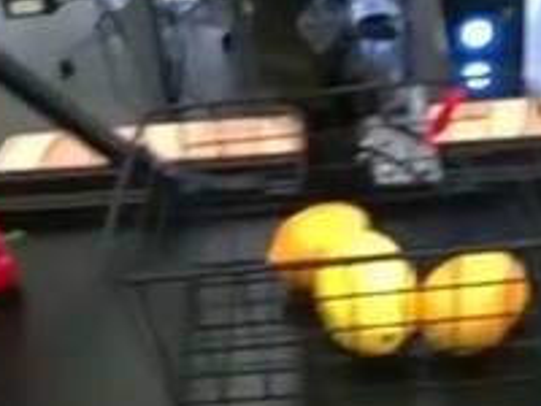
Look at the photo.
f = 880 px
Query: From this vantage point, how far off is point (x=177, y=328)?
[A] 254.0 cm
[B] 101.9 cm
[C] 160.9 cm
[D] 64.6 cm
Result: D
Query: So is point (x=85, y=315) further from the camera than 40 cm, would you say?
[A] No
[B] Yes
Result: B
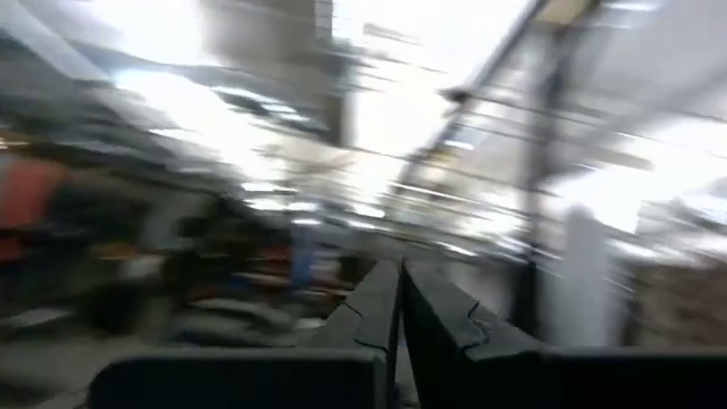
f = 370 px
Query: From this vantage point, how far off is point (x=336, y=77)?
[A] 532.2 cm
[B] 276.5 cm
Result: B
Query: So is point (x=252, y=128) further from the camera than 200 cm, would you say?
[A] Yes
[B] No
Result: A
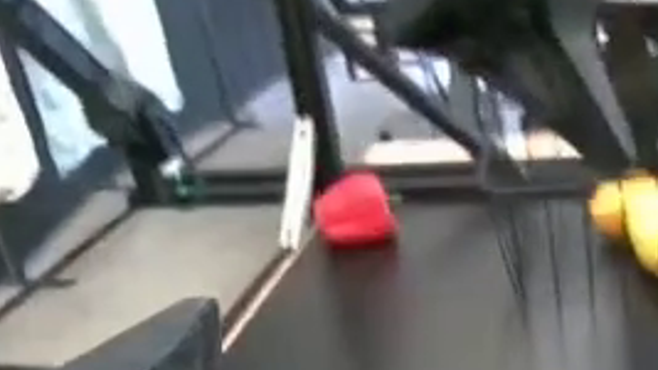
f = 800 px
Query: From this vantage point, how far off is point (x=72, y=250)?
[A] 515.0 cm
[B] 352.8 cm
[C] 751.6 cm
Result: B
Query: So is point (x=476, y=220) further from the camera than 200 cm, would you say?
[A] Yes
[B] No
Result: B
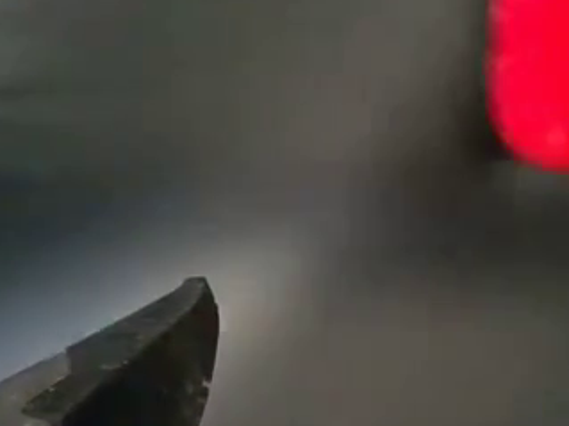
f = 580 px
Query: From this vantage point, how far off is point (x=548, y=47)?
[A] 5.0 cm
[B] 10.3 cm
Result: B
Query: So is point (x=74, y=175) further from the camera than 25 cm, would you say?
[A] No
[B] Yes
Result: A
